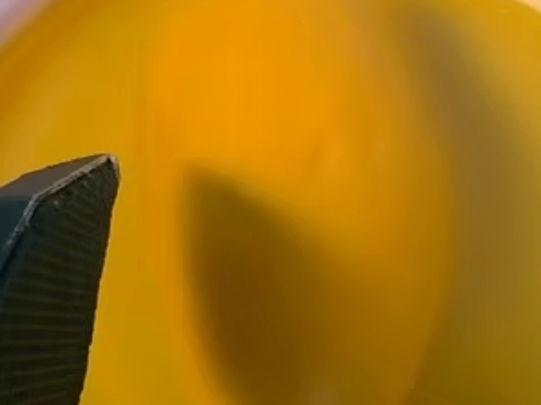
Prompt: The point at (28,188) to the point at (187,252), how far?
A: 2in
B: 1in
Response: A

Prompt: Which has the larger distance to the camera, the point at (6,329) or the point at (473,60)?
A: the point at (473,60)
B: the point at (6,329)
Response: A

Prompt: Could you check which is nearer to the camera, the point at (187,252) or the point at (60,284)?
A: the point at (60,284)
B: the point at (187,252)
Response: A

